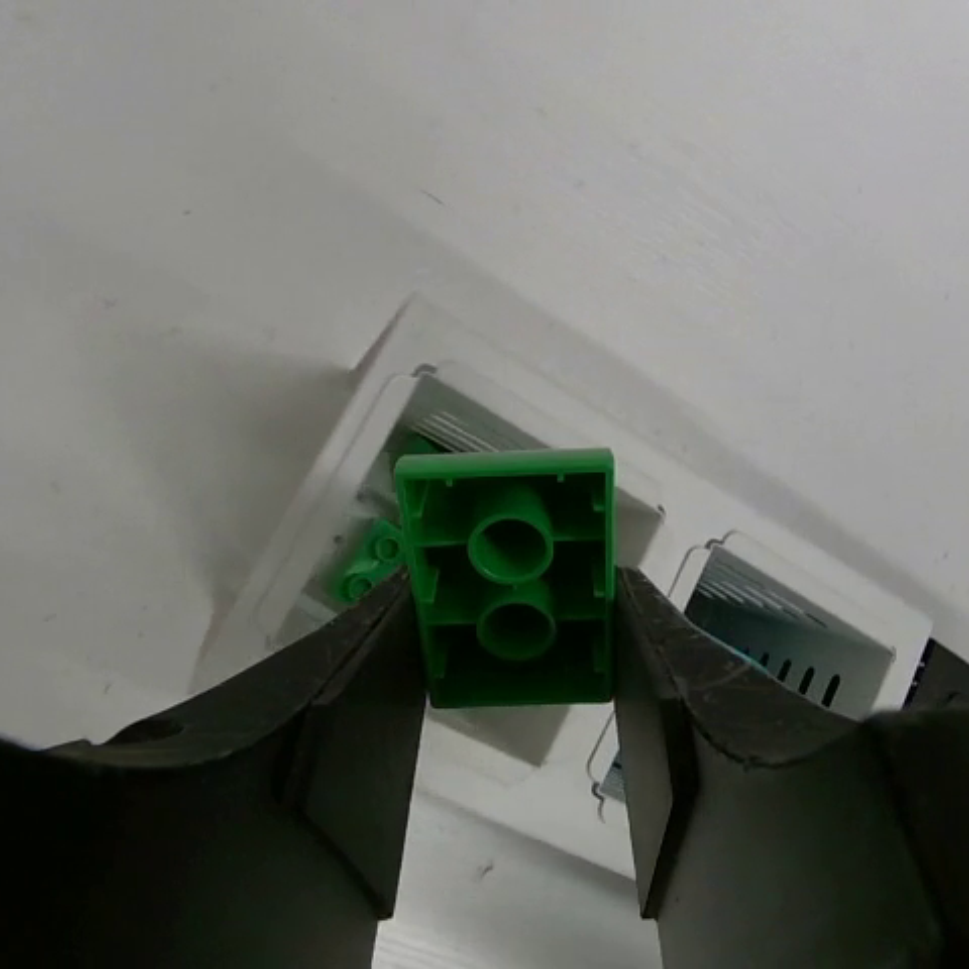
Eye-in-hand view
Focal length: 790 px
Measured side to side, is the green brick at <507, 533> larger than 70 mm?
a: Yes
b: No
-> b
